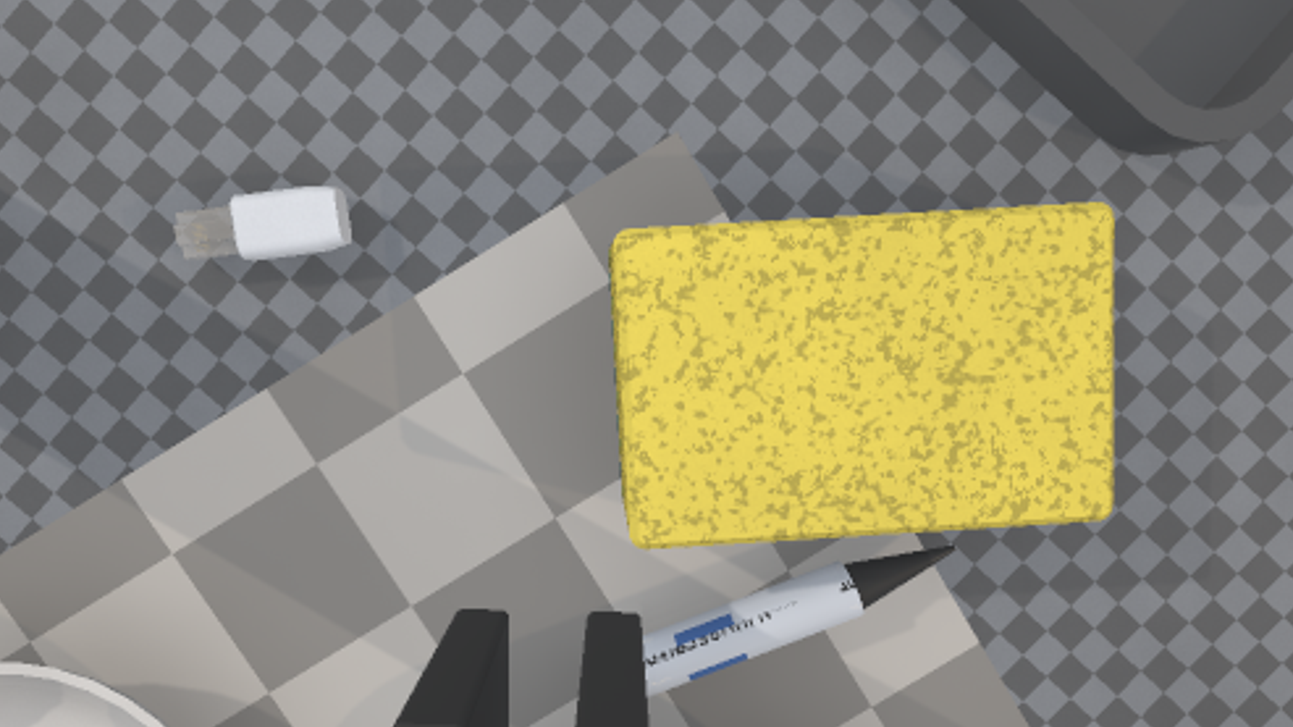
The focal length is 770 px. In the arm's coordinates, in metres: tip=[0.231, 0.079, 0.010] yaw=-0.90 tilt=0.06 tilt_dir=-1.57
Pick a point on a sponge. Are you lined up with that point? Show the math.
Sponge: pixel (864, 373)
Going straight down, the gripper lands at: (564, 497)
Gap right in the image: about 0.069 m
Gap up in the image: about 0.040 m
Image right, in the arm's axes = (cos(yaw), sin(yaw)) = (cos(-0.90), sin(-0.90)) = (0.622, -0.783)
Image up, in the arm's axes = (-sin(yaw), cos(yaw)) = (0.783, 0.622)
Move = gap right * image right + gap up * image up = 0.069 * (0.622, -0.783) + 0.040 * (0.783, 0.622) = (0.074, -0.029) m
New position = tip + move = (0.231, 0.079) + (0.074, -0.029) = (0.305, 0.050) m
Length of the move = sqrt(0.074^2 + (-0.029)^2) = 0.079 m
Lined up (within 0.02 m)? 0.079 >= 0.02, so no
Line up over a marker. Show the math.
Marker: pixel (775, 618)
Going straight down, the gripper lands at: (564, 497)
Gap right in the image: about 0.056 m
Gap up in the image: about -0.028 m
Image right, in the arm's axes = (cos(yaw), sin(yaw)) = (cos(-0.90), sin(-0.90)) = (0.622, -0.783)
Image up, in the arm's axes = (-sin(yaw), cos(yaw)) = (0.783, 0.622)
Move = gap right * image right + gap up * image up = 0.056 * (0.622, -0.783) + (-0.028) * (0.783, 0.622) = (0.013, -0.061) m
New position = tip + move = (0.231, 0.079) + (0.013, -0.061) = (0.244, 0.018) m
Length of the move = sqrt(0.013^2 + (-0.061)^2) = 0.062 m
Lined up already (within 0.02 m)? 0.062 >= 0.02, so no
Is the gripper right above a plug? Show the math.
Plug: pixel (268, 224)
Going straight down, the gripper lands at: (564, 497)
Gap right in the image: about -0.075 m
Gap up in the image: about 0.075 m
Image right, in the arm's axes = (cos(yaw), sin(yaw)) = (cos(-0.90), sin(-0.90)) = (0.622, -0.783)
Image up, in the arm's axes = (-sin(yaw), cos(yaw)) = (0.783, 0.622)
Move = gap right * image right + gap up * image up = -0.075 * (0.622, -0.783) + 0.075 * (0.783, 0.622) = (0.012, 0.105) m
New position = tip + move = (0.231, 0.079) + (0.012, 0.105) = (0.243, 0.184) m
Length of the move = sqrt(0.012^2 + 0.105^2) = 0.106 m
Lined up (within 0.02 m)? 0.106 >= 0.02, so no
